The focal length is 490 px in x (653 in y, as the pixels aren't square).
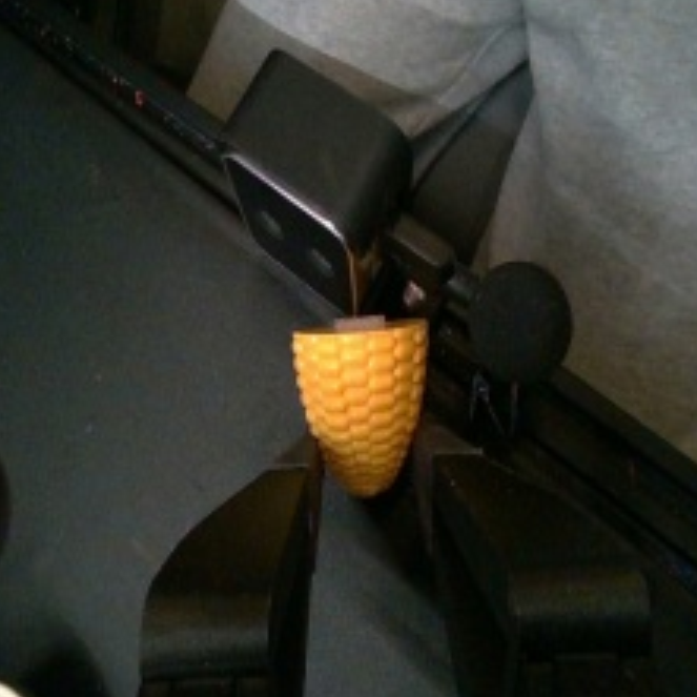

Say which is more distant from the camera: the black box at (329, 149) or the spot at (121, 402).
The spot at (121, 402).
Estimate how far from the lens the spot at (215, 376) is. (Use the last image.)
17.5 cm.
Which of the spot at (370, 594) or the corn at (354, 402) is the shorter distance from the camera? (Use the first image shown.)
The corn at (354, 402).
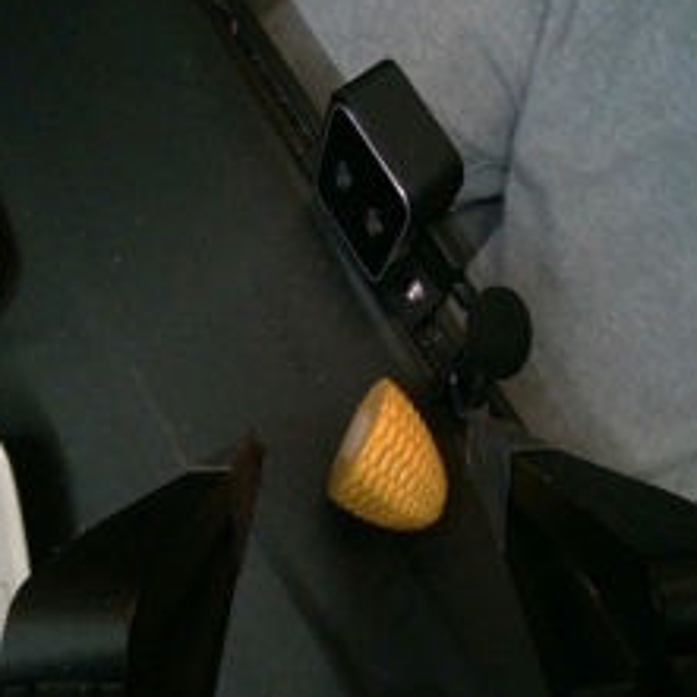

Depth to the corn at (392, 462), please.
16.6 cm.
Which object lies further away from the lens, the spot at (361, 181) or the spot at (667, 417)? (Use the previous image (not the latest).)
The spot at (667, 417).
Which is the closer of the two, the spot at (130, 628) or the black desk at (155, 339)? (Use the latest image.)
The spot at (130, 628).
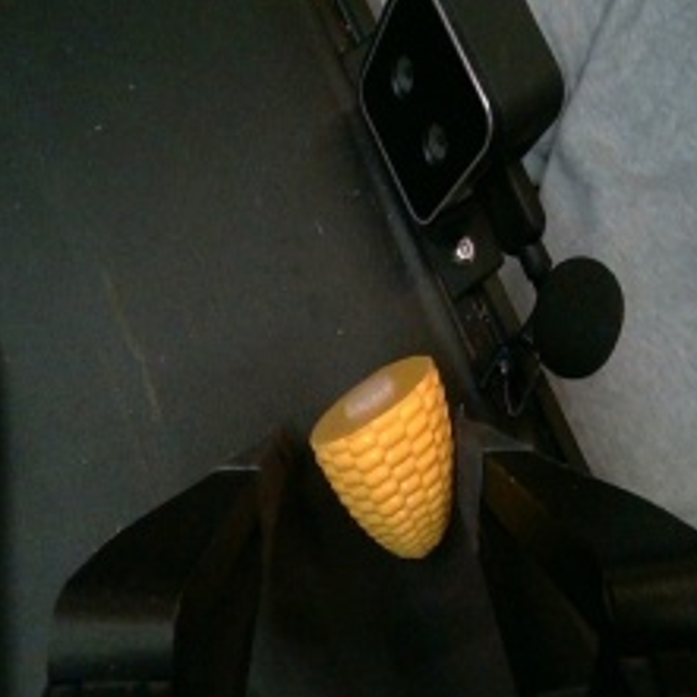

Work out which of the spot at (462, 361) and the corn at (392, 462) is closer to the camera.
The corn at (392, 462).
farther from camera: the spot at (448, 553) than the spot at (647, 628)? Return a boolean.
True
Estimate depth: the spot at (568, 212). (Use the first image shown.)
30.4 cm.
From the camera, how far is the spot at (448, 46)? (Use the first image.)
35.2 cm.
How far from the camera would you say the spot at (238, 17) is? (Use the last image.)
17.3 cm.
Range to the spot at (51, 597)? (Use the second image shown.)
7.3 cm.
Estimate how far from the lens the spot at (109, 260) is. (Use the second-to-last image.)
20.6 cm.
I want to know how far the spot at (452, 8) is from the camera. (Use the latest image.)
12.6 cm.
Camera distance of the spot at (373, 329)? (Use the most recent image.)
16.4 cm.
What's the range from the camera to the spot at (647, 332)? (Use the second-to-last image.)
33.9 cm.
